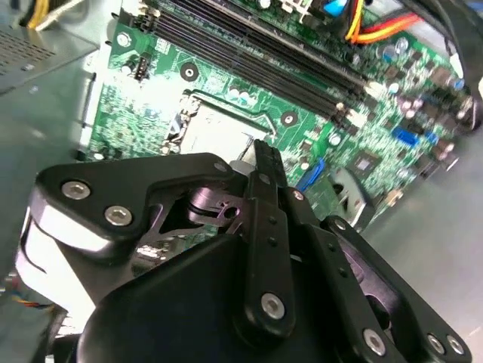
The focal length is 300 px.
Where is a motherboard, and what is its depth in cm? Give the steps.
Location: (208, 76)
Edges: (110, 57), (454, 147)
Apparent size = √((454 - 110)² + (147 - 57)²) = 356 px
Real size ≈ 24.4 cm
Depth = focal length × real size / apparent size = 300 × 24.4 / 356 = 20.6 cm
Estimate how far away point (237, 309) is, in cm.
6.5
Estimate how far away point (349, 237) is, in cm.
11.4
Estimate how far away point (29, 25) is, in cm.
16.5
